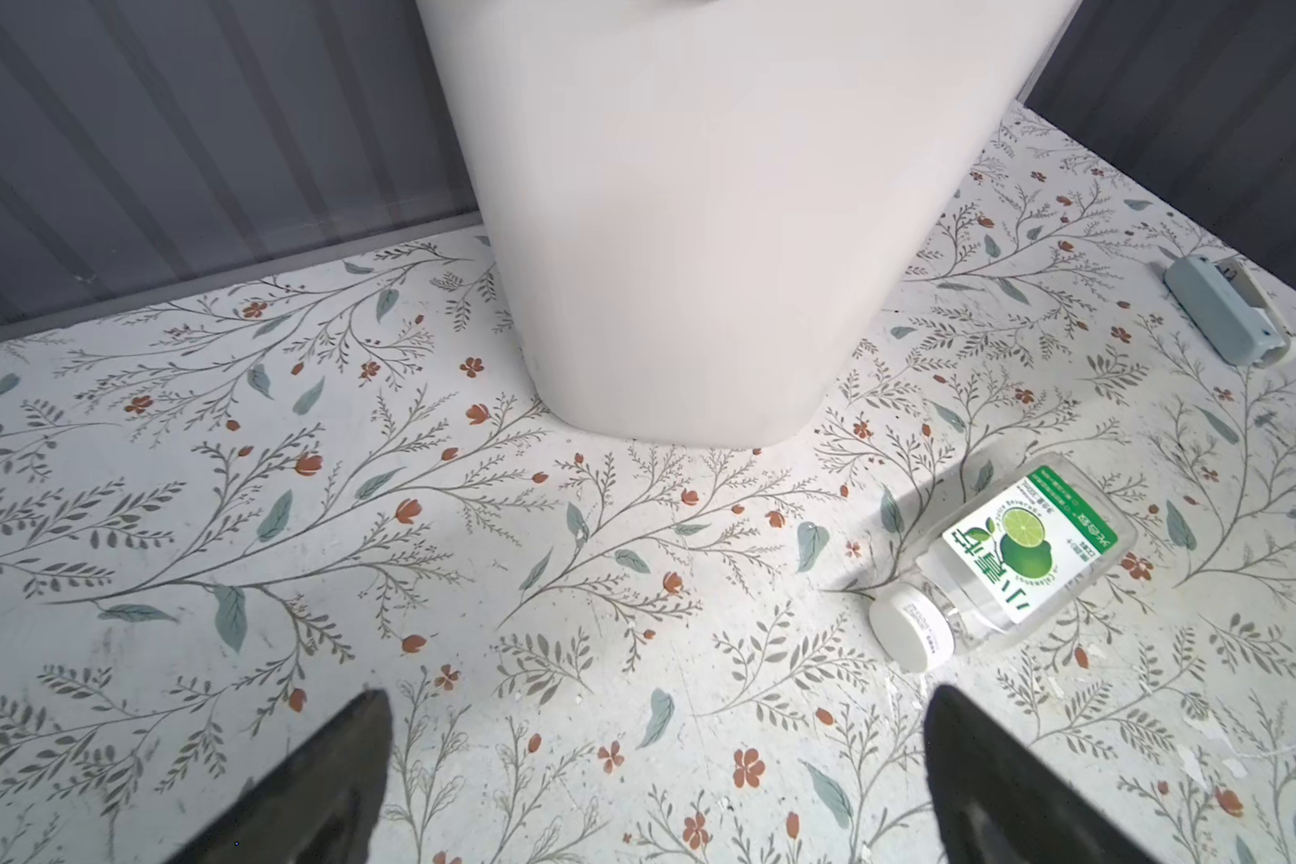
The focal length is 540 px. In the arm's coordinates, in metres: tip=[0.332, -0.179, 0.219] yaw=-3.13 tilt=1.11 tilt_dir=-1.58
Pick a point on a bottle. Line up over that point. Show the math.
Bottle: pixel (1039, 536)
Spot straight below the gripper: (632, 801)
Offset right in the image ≈ 0.225 m
Offset up in the image ≈ 0.110 m
Image right, in the arm's axes = (cos(yaw), sin(yaw)) = (cos(-3.13), sin(-3.13)) = (-1.000, -0.012)
Image up, in the arm's axes = (-sin(yaw), cos(yaw)) = (0.012, -1.000)
Move = offset right × image right + offset up × image up = 0.225 × (-1.000, -0.012) + 0.110 × (0.012, -1.000) = (-0.224, -0.113) m
Goal = tip + move = (0.332, -0.179) + (-0.224, -0.113) = (0.108, -0.292) m
Length of the move = √((-0.224)² + (-0.113)²) = 0.251 m
Lined up before the move (within 0.02 m)? 0.251 ≥ 0.02, so no
